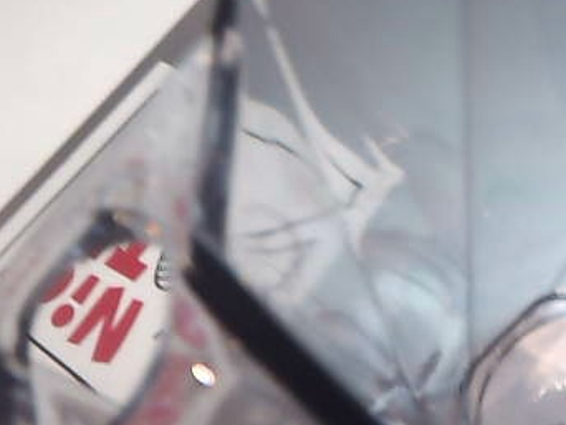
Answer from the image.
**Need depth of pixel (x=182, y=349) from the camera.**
The camera is 17.8 centimetres from pixel (x=182, y=349).

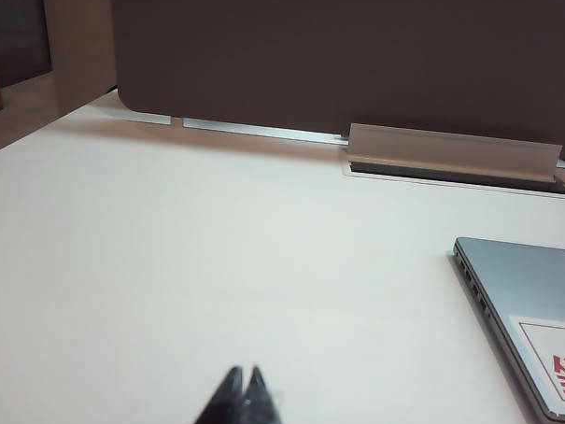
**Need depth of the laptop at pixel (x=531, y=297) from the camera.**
The camera is 37.9 centimetres from the laptop at pixel (x=531, y=297).

